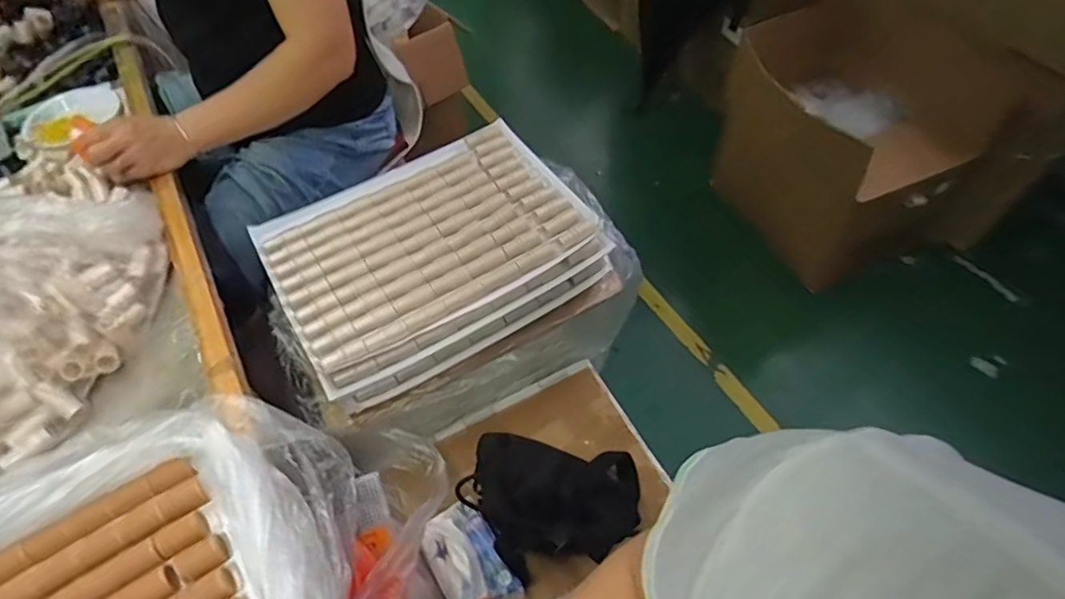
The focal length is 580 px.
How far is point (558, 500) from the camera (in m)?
0.728
